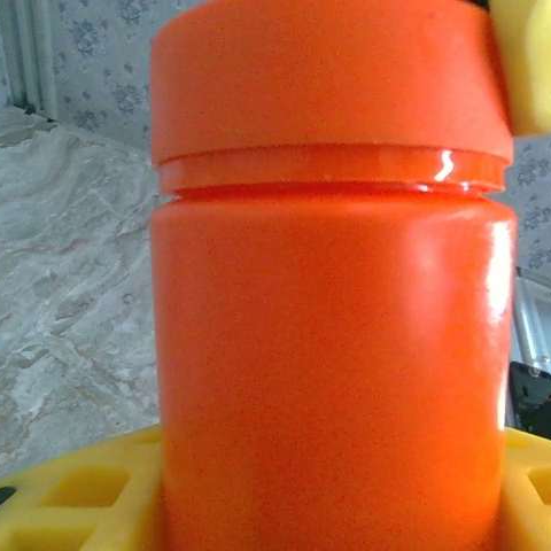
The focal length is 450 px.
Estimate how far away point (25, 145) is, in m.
0.562
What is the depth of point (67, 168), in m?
0.560
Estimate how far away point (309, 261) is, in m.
0.047
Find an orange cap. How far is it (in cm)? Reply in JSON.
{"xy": [251, 75], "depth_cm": 4.6}
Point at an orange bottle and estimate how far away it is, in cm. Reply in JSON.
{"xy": [333, 249], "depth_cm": 4.6}
